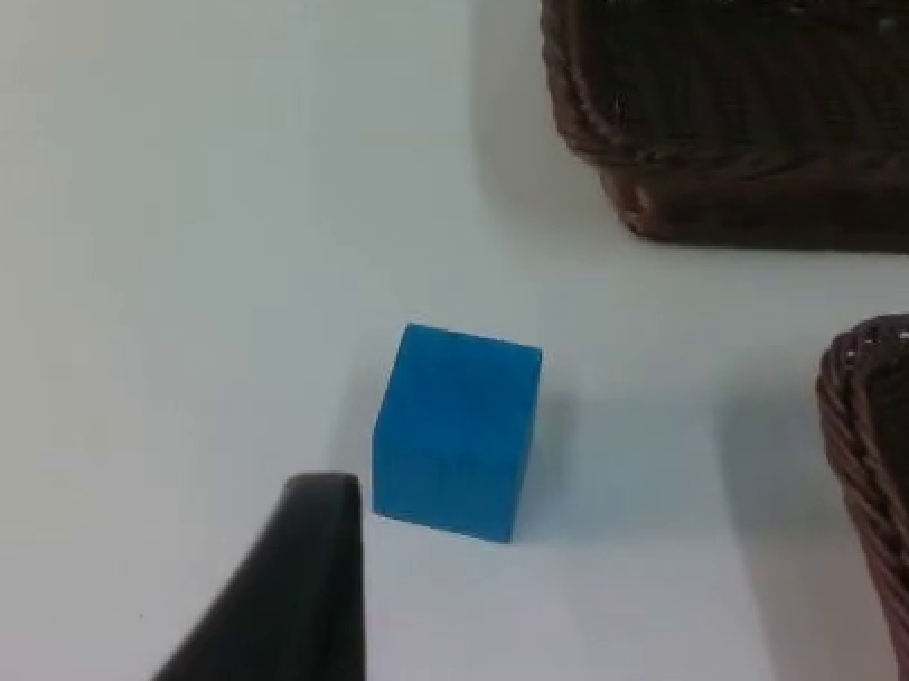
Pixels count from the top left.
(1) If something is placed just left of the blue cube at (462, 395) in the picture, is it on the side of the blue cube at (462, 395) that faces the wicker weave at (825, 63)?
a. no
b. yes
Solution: a
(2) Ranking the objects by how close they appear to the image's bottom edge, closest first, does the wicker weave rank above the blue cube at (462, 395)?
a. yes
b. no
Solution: b
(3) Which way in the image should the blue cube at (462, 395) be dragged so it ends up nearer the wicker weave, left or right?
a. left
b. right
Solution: b
